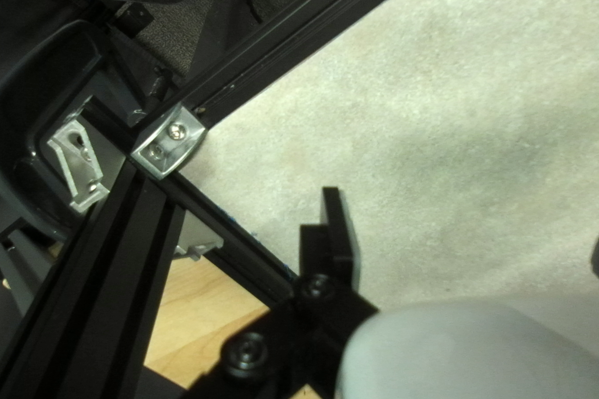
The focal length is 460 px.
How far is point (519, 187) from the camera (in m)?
0.255
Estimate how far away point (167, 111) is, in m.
0.223
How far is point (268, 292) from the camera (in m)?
0.279
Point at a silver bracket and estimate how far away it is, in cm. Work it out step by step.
Position in the image: (169, 140)
Endpoints: (143, 166), (193, 116)
Size in pixels = sqrt((193 - 143)^2 + (166 - 116)^2) = 71 px
True size ≈ 3.4 cm
Depth = focal length * true size / size in pixels = 460 * 3.4 / 71 = 22.0 cm
